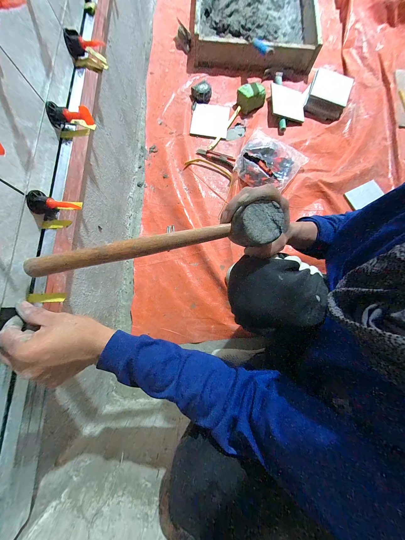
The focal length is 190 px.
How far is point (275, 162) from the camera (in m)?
0.70
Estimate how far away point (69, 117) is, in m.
0.28
